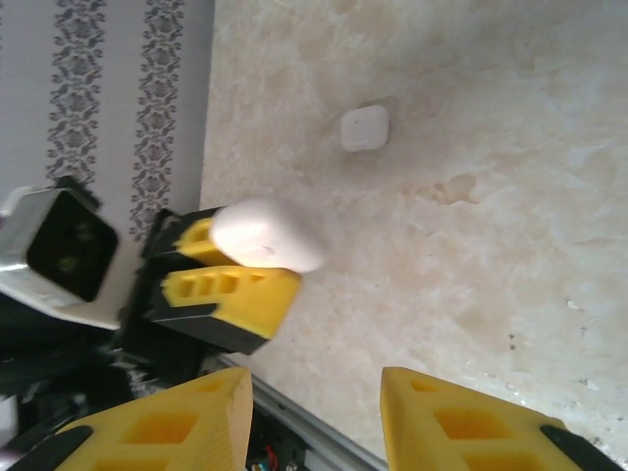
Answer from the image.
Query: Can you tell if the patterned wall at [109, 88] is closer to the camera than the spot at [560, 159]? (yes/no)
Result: No
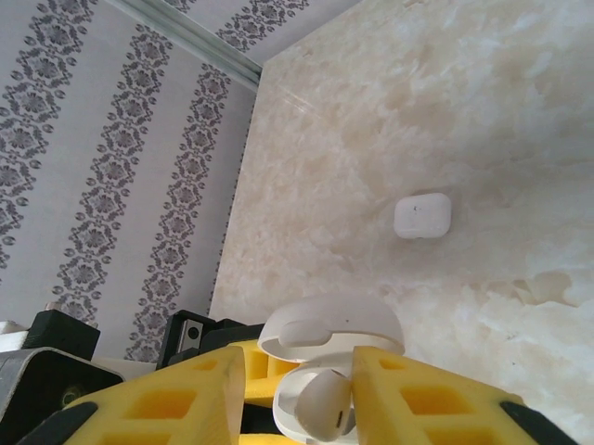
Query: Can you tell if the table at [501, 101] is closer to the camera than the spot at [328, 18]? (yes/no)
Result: Yes
